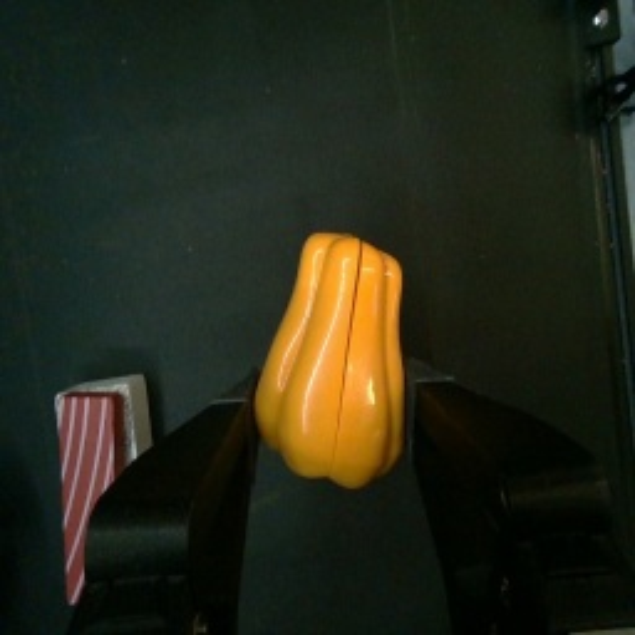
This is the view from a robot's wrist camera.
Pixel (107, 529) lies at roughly 7 cm from the camera.
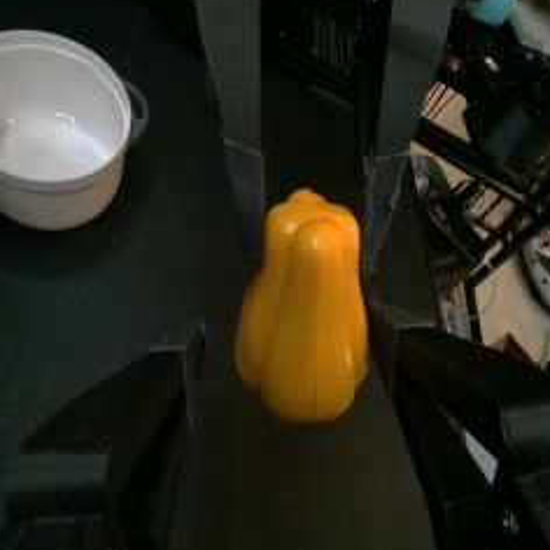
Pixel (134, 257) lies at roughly 33 cm from the camera.
